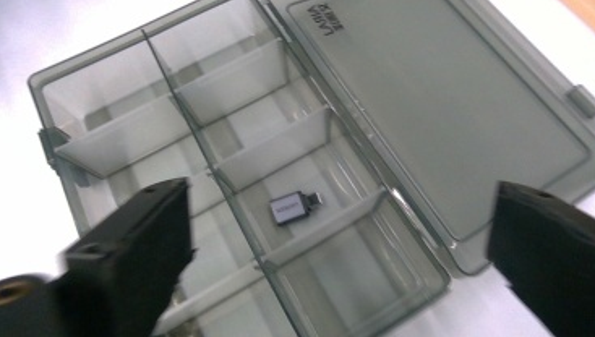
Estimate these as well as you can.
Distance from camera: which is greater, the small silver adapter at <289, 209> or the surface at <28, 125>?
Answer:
the surface at <28, 125>
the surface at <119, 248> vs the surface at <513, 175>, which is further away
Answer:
the surface at <513, 175>
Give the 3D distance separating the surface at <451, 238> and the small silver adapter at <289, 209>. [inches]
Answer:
approx. 3.4 in
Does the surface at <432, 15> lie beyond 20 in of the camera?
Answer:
nope
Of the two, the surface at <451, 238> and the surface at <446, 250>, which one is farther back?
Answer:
the surface at <451, 238>
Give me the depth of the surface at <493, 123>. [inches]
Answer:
approx. 8.1 in
